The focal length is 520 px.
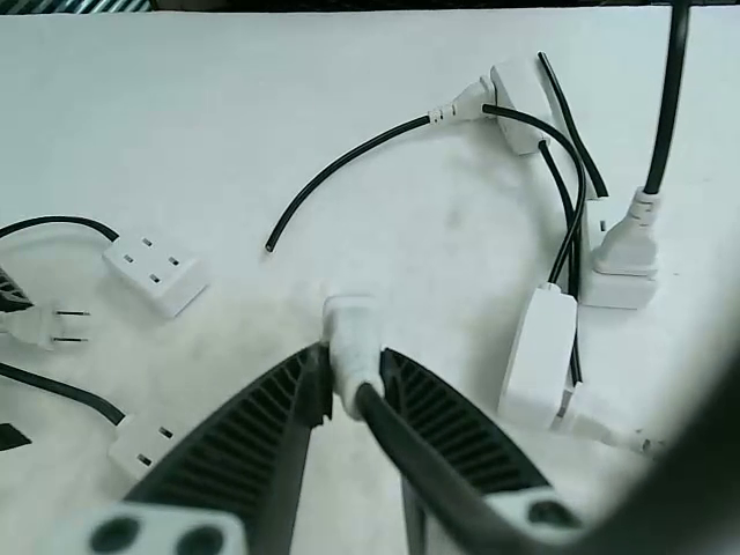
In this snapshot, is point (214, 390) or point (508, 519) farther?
point (214, 390)

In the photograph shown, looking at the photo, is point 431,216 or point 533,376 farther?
point 431,216

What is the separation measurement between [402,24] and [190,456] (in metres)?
0.347

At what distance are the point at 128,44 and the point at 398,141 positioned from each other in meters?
0.250

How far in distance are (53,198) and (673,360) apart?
13.82 inches

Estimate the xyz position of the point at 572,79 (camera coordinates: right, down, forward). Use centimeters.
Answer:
(12.3, -11.2, 31.0)

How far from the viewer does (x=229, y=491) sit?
8.2 cm

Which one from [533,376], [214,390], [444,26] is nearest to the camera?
[533,376]

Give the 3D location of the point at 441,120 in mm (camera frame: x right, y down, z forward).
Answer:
(45, -86, 303)

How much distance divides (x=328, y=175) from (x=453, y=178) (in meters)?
0.070

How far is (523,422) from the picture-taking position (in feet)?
0.684

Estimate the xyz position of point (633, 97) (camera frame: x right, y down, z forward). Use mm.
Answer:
(150, -96, 294)

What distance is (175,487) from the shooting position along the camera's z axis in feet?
0.270

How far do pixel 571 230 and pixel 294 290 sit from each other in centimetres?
13.6

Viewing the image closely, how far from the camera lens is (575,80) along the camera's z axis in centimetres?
30.9

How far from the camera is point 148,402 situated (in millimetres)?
250

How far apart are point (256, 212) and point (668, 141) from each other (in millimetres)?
203

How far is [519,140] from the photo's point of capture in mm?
280

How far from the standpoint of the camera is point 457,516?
0.239 ft

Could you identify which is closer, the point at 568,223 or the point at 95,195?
the point at 568,223

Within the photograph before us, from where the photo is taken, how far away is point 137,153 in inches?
13.33

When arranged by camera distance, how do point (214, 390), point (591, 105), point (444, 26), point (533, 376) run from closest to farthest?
point (533, 376)
point (214, 390)
point (591, 105)
point (444, 26)

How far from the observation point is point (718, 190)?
9.99 inches
